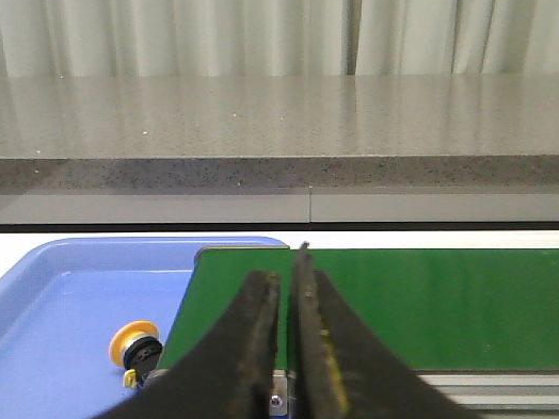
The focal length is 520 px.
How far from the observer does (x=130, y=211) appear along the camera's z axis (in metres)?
0.639

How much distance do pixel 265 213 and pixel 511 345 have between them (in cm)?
35.9

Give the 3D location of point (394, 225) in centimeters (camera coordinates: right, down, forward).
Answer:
(13.8, 1.9, 62.9)

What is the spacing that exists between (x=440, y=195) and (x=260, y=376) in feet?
1.856

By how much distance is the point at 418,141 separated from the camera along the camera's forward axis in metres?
0.642

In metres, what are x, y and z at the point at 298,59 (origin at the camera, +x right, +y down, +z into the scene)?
(0.041, -0.330, 1.134)

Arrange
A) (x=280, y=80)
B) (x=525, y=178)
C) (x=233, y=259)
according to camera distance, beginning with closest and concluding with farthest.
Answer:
(x=233, y=259)
(x=525, y=178)
(x=280, y=80)

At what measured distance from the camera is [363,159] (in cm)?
59.5

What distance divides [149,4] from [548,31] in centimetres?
83.3

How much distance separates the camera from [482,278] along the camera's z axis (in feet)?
1.290

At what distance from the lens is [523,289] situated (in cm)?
37.7

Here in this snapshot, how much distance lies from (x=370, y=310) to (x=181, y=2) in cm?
92.6

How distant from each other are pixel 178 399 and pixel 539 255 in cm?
41.8

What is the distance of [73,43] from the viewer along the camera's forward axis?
1119 millimetres

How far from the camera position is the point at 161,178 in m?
0.617

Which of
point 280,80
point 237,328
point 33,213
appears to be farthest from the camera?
point 280,80

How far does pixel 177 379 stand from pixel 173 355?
0.889 ft

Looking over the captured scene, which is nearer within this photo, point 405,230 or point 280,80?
point 405,230

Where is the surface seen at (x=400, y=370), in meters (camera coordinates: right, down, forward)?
(0.017, 0.023, 0.077)

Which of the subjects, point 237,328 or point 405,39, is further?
point 405,39

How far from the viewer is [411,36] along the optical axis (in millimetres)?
1088

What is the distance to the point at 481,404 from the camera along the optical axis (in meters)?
0.309

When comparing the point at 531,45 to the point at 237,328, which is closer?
the point at 237,328
